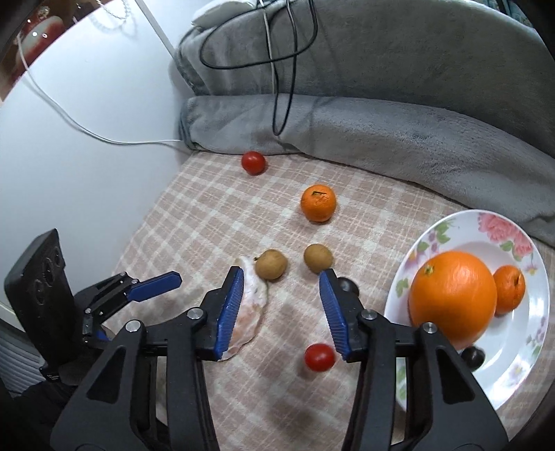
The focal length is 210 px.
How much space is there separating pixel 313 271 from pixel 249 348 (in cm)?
9.5

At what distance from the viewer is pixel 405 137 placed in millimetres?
168

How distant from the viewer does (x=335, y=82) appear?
0.209m

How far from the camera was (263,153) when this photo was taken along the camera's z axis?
301 mm

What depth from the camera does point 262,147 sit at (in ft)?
0.972

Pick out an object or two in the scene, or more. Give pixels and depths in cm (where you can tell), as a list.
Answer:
- plate (520, 347)
- dark grape (472, 357)
- cherry tomato (319, 357): 13.3 cm
- mandarin (510, 288)

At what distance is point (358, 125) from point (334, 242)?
122 millimetres

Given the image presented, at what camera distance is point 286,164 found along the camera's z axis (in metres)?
0.279

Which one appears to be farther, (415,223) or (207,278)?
(207,278)

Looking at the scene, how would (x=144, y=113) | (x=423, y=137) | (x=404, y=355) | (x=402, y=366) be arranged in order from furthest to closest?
(x=144, y=113) > (x=423, y=137) > (x=402, y=366) > (x=404, y=355)

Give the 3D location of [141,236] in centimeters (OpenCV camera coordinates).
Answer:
(-23.8, 3.0, 31.6)

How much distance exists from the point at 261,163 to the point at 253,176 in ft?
0.073

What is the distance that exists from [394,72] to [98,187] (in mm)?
460

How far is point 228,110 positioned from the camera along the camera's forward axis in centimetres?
31.3

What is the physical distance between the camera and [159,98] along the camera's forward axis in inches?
12.26

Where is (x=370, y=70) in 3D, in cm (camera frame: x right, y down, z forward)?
(9.6, -15.6, 16.9)

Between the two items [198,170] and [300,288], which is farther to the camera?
[198,170]

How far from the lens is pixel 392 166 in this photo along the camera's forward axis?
20.0 cm
